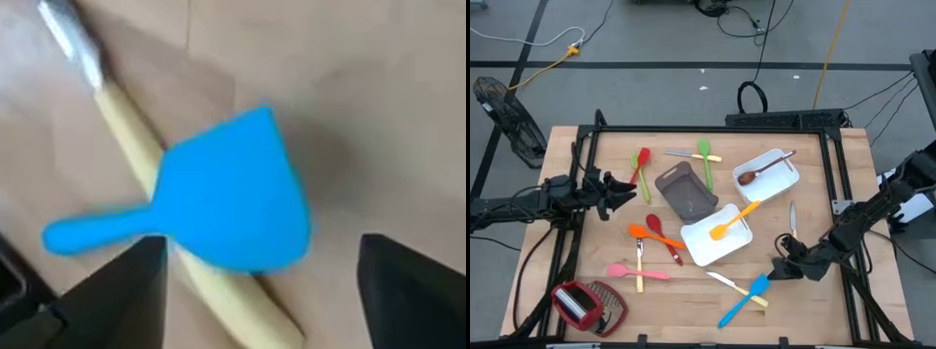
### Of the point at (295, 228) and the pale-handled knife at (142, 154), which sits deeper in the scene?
pale-handled knife at (142, 154)

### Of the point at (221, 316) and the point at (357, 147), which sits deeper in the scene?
point at (221, 316)

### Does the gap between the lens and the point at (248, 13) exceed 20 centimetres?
No

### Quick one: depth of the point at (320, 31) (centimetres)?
13.3

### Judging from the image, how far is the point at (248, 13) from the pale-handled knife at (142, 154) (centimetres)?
6.7

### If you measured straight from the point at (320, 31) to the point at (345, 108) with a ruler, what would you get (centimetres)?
1.9

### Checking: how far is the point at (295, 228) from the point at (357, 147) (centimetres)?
2.7

